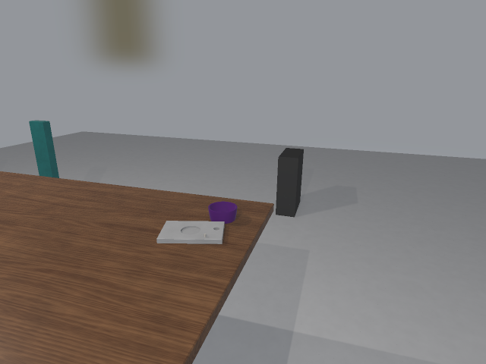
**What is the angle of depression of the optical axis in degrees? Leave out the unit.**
18

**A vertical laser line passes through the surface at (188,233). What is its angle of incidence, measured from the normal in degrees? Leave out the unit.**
6

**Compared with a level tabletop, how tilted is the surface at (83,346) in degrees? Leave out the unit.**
0

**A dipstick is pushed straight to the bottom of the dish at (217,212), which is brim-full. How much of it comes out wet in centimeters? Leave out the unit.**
3

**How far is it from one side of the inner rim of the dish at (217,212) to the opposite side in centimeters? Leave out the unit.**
8

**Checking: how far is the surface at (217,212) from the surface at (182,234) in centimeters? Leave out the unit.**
13

